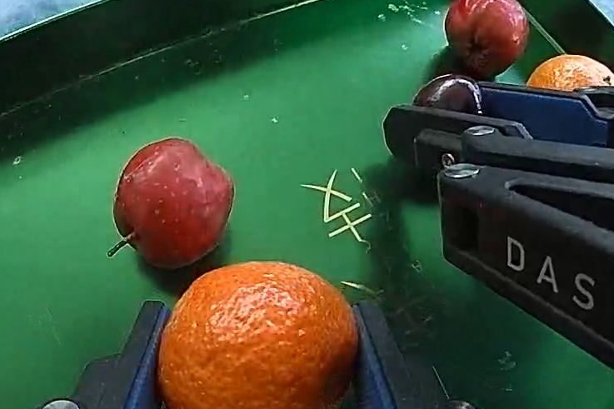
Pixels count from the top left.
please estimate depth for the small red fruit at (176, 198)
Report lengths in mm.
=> 127 millimetres
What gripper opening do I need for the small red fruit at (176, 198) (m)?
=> 0.032 metres
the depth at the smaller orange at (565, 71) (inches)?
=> 6.0 inches
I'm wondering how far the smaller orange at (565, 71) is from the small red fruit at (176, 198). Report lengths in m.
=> 0.138 metres
